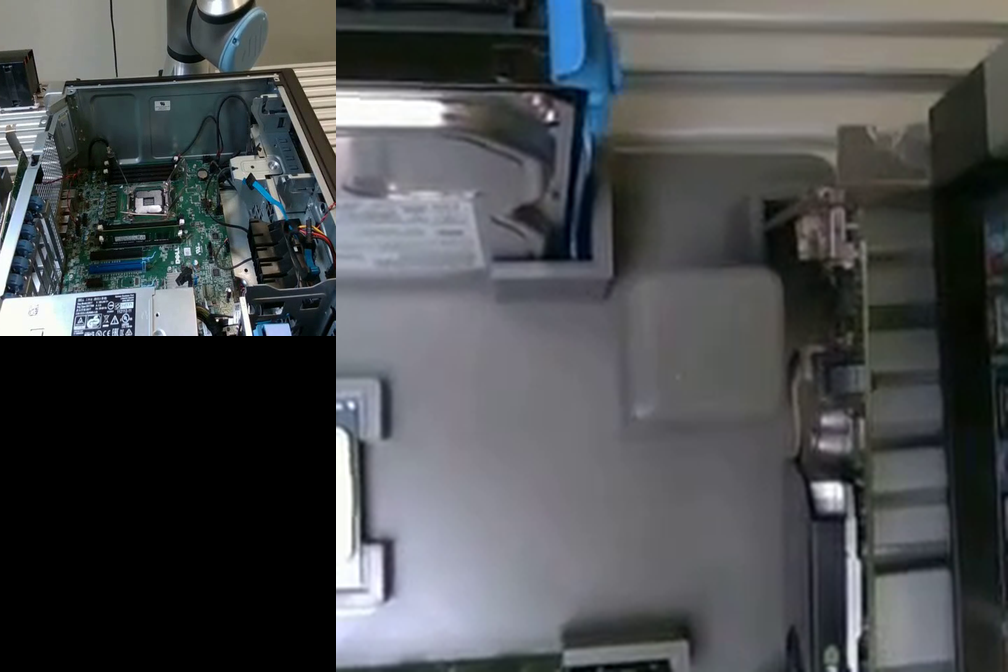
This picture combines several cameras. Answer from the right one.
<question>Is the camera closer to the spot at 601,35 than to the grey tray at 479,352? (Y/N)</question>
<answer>Y.</answer>
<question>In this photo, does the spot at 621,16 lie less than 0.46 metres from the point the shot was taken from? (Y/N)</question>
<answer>Y.</answer>
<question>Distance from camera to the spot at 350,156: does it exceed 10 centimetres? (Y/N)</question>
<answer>Y.</answer>
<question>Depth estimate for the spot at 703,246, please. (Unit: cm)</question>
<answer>33.1 centimetres.</answer>
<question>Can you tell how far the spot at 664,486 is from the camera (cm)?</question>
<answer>32.1 centimetres.</answer>
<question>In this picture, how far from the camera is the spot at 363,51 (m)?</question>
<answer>0.175 metres.</answer>
